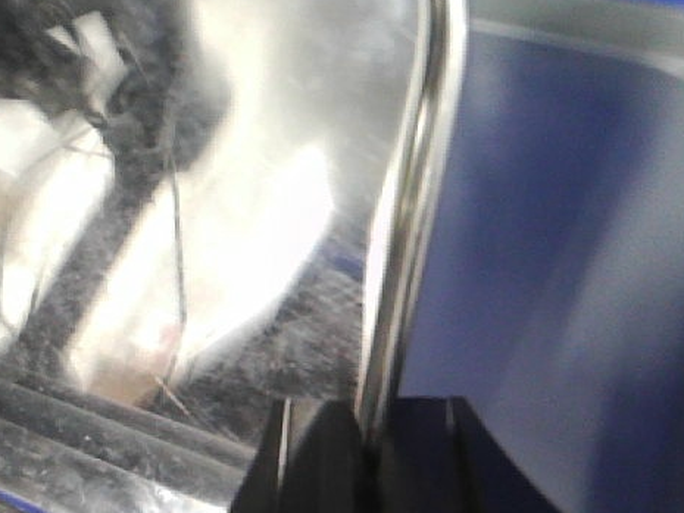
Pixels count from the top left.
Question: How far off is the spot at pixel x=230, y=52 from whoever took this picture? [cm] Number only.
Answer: 15.7

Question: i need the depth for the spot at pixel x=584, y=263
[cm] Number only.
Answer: 22.6

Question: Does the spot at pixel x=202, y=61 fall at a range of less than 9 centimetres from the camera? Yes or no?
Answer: no

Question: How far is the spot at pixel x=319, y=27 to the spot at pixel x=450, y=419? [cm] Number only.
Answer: 8.2

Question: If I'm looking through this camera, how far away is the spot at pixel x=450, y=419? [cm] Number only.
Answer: 10.3

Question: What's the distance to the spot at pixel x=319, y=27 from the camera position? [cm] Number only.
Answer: 14.3

